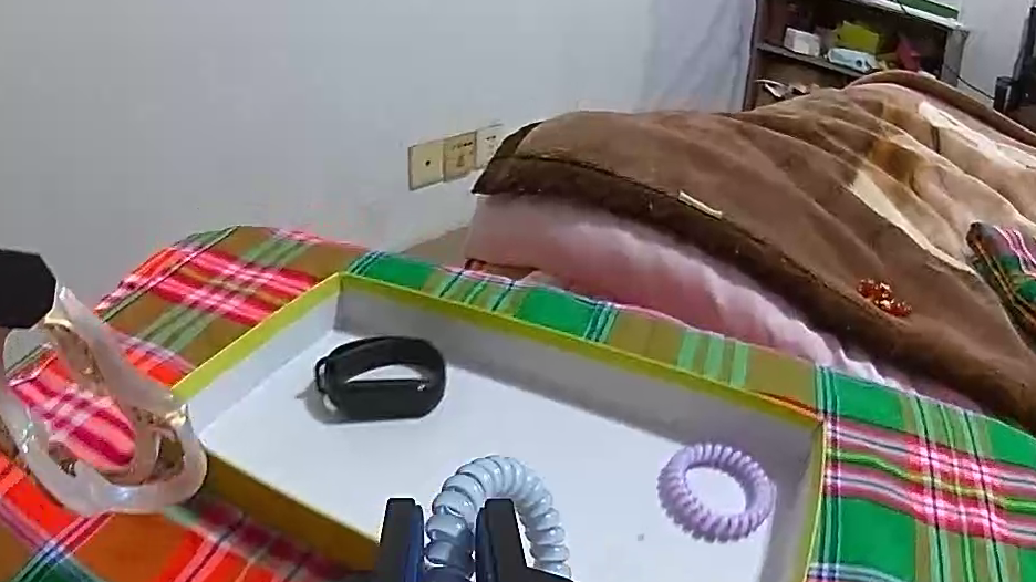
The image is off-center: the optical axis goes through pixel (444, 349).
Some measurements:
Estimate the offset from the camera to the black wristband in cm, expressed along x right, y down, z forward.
[-2.3, 2.4, 32.8]
